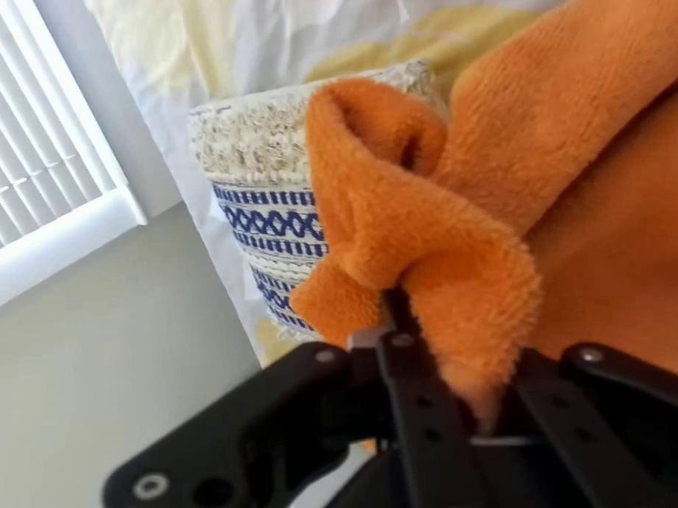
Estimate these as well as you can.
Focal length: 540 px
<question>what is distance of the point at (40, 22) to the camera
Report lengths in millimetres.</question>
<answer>1209</answer>
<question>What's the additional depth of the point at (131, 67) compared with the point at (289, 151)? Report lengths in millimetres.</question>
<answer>340</answer>
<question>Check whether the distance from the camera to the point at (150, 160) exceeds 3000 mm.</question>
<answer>no</answer>
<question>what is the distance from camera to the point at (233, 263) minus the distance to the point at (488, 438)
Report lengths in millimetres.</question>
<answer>1070</answer>
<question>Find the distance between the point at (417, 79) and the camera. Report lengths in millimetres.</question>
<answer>530</answer>
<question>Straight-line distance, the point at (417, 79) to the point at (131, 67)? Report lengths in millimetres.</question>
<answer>739</answer>
